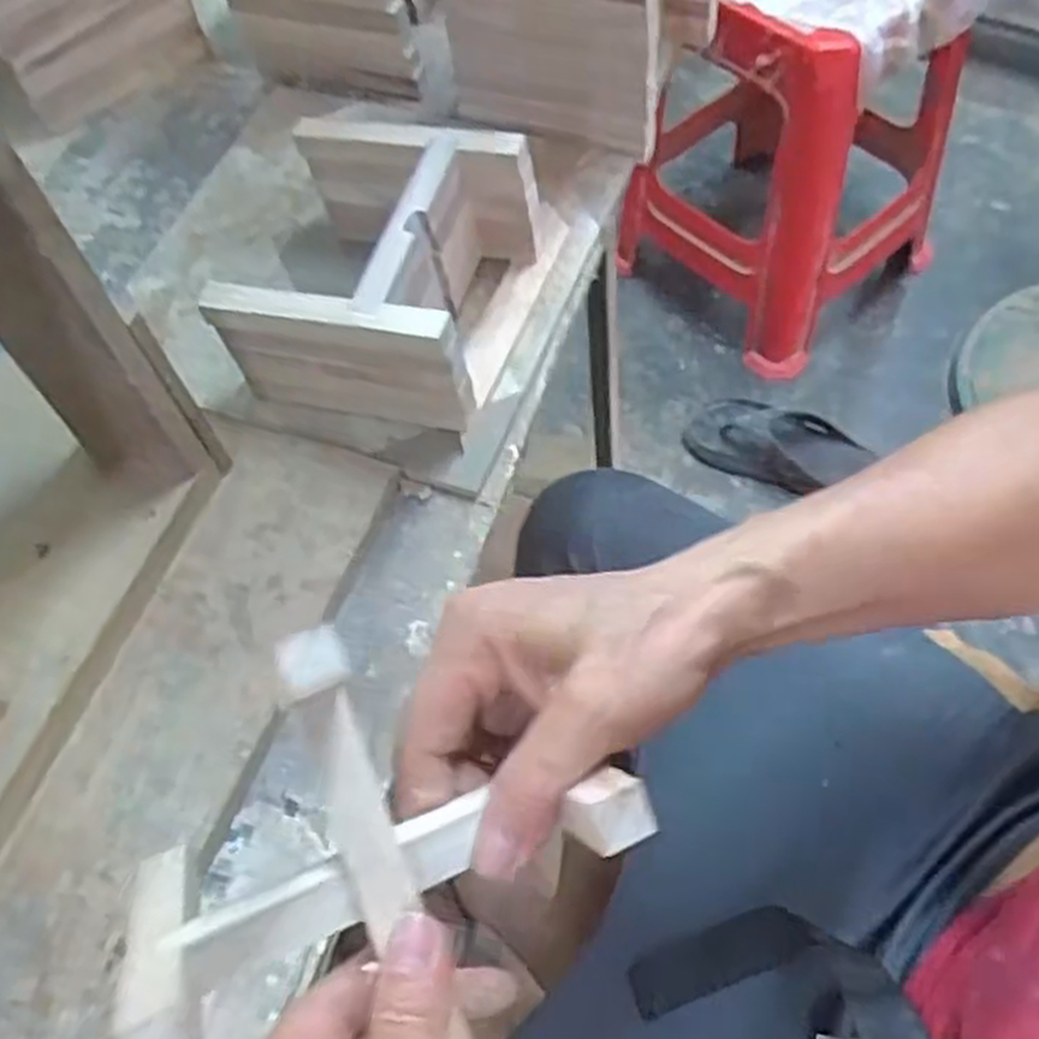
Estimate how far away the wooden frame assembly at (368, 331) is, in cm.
59.5
